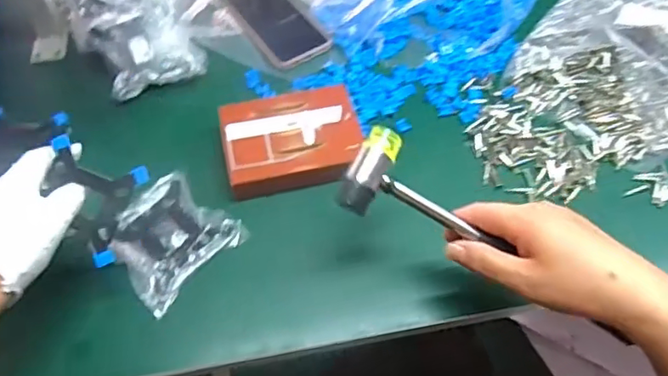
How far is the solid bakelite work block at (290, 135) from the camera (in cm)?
56.4
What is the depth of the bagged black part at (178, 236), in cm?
51.5
